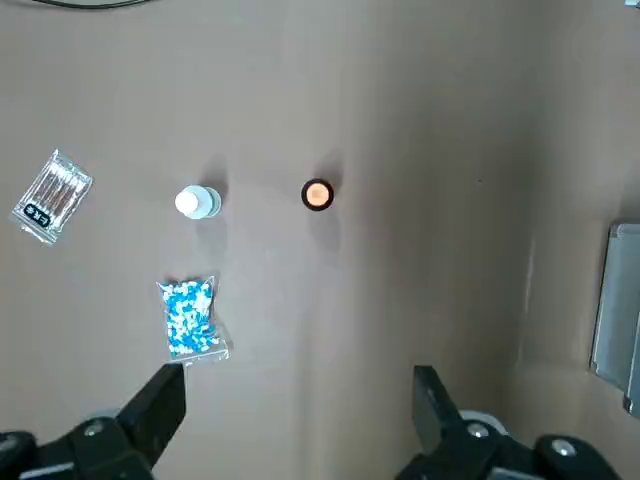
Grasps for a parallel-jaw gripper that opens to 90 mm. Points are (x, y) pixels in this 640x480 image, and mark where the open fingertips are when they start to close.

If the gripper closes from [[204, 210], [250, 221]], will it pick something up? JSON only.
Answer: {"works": false, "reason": "finger_hits_object"}

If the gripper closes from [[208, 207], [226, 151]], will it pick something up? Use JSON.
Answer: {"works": false, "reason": "finger_hits_object"}

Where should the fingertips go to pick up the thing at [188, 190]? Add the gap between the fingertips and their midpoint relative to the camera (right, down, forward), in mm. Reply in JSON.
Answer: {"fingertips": [[172, 216], [220, 190]], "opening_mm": 73, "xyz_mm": [-169, -57, 523]}

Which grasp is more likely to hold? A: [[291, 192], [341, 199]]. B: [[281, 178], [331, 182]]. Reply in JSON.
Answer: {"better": "A", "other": "slips"}

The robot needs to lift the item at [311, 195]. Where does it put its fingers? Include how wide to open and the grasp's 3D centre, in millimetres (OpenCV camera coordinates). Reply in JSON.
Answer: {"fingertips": [[296, 183], [337, 207]], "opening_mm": 63, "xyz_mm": [-6, -68, 529]}

